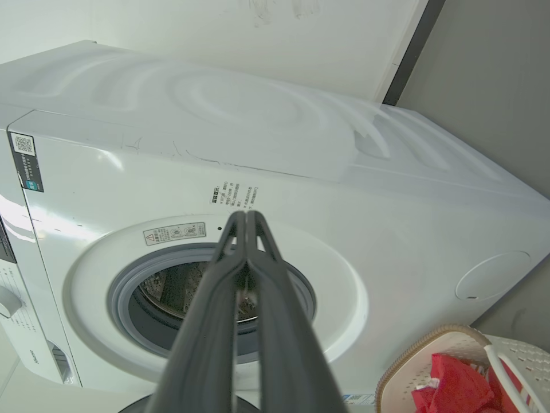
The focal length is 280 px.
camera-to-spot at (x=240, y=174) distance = 29.6cm
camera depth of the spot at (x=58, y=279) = 36.0cm
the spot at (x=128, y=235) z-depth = 34.8cm
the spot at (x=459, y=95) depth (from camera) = 67.9cm
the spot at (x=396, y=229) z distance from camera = 37.0cm
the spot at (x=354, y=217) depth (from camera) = 35.1cm
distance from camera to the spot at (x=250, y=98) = 52.7cm
